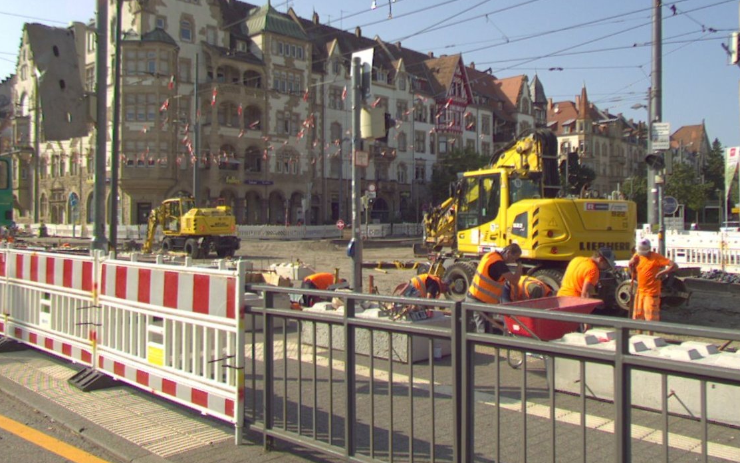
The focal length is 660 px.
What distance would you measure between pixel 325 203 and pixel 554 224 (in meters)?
54.0

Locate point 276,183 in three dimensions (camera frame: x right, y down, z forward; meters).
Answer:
(-8.50, -4.25, 59.06)

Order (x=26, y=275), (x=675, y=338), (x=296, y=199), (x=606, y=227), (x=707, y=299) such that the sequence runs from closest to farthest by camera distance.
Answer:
(x=26, y=275)
(x=675, y=338)
(x=606, y=227)
(x=707, y=299)
(x=296, y=199)

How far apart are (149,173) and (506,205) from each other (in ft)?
141

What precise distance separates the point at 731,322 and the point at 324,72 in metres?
56.2

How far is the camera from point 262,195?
58.1 metres

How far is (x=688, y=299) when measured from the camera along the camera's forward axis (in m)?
12.9

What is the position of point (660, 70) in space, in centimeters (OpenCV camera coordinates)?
(1161, -628, 2675)

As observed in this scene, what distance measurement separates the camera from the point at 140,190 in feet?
171

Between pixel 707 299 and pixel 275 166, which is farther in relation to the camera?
pixel 275 166

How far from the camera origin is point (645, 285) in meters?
10.3

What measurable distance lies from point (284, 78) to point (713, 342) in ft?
172

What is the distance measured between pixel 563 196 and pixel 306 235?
4053 centimetres

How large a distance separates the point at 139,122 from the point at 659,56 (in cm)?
3884

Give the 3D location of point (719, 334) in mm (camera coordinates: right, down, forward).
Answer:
(6315, 1794, 12347)

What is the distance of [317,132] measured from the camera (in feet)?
214

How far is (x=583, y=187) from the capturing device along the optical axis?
42.7 ft

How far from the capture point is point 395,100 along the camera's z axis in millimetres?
74266

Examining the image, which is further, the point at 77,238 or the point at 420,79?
the point at 420,79

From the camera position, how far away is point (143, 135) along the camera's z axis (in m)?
51.6

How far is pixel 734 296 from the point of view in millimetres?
13803

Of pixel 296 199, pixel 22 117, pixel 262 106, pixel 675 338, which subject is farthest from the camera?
pixel 22 117

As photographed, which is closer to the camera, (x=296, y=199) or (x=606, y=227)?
(x=606, y=227)
